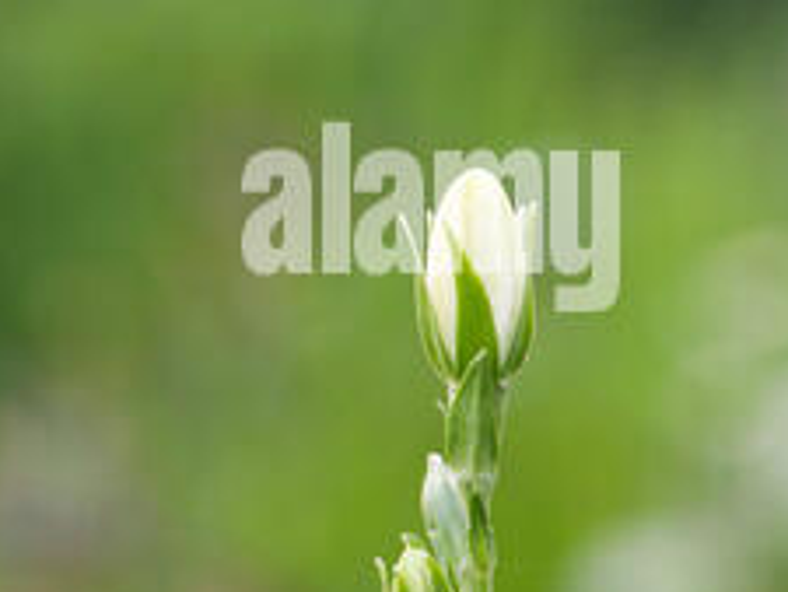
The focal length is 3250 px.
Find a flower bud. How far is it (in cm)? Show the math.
Location: (478, 278)
Endpoints: (457, 376), (481, 169)
Span in the image = √((481 − 457)² + (376 − 169)²) = 208 px
Real span ≈ 2.1 cm
Distance = focal length × real span ÷ span in the image = 3250 × 2.1 ÷ 208 = 32.8 cm
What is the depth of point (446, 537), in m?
0.331
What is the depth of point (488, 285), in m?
0.332
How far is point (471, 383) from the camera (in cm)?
33.3
